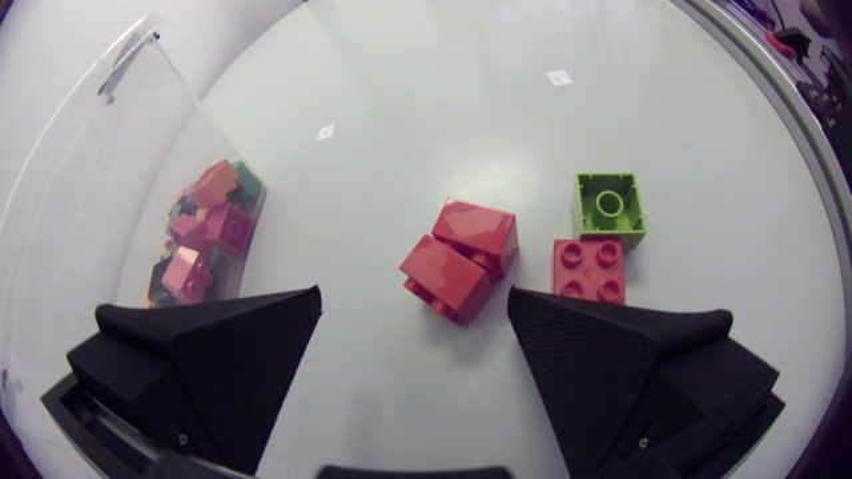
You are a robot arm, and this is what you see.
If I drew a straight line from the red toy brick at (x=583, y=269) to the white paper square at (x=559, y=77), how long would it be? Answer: roughly 6.0 in
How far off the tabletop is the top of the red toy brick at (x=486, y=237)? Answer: roughly 1.2 in
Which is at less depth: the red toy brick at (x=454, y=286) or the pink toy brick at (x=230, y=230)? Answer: the red toy brick
